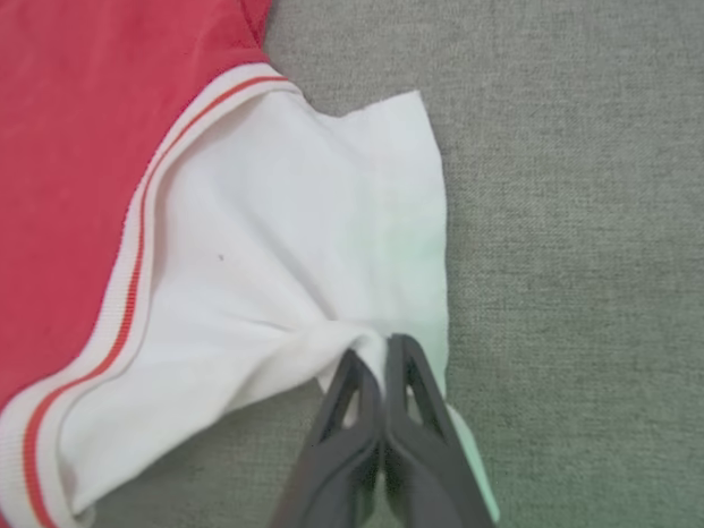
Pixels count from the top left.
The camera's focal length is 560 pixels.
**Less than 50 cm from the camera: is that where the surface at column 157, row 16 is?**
Yes.

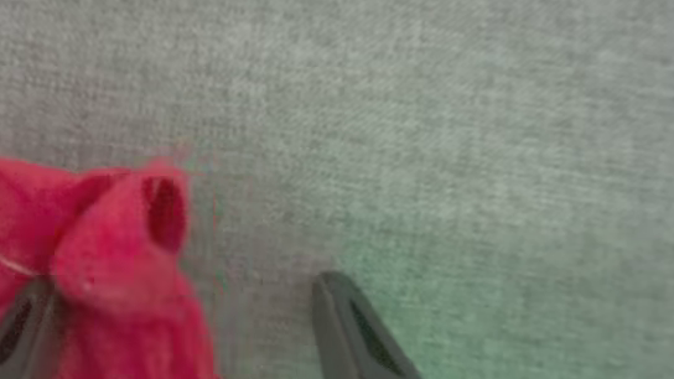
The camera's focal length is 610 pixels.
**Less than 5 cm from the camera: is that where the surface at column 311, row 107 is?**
No.

